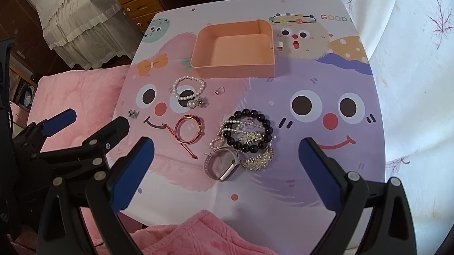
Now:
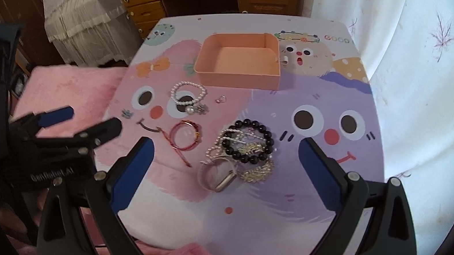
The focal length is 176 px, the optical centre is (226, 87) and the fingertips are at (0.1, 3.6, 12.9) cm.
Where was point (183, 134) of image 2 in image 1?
[187, 128]
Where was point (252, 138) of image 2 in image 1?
[252, 127]
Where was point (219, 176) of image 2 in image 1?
[223, 166]
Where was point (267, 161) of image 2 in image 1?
[267, 149]
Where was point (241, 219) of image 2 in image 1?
[246, 204]
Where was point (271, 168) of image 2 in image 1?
[271, 156]
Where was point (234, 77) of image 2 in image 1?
[230, 69]
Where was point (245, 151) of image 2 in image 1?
[245, 141]
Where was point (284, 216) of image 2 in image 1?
[285, 200]
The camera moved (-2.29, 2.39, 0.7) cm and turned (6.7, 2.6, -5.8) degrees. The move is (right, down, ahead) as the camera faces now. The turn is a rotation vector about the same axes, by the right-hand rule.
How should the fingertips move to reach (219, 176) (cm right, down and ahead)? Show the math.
Match in image 1: (223, 166)
Lens distortion: too large to triangulate
Estimated depth ≈ 27.4 cm
Right of the camera ≈ -1.3 cm
Down from the camera ≈ 15.2 cm
Offset = (right, down, depth) - fingertips = (-1.3, 15.2, 27.4) - (0.1, 3.6, 12.9) = (-1.4, 11.6, 14.5) cm
Between the fingers? no
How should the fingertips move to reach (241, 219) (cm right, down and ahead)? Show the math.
Match in image 1: (246, 204)
Lens distortion: too large to triangulate
Estimated depth ≈ 22.5 cm
Right of the camera ≈ 2.4 cm
Down from the camera ≈ 21.3 cm
Offset = (right, down, depth) - fingertips = (2.4, 21.3, 22.5) - (0.1, 3.6, 12.9) = (2.3, 17.7, 9.6) cm
Between the fingers? no
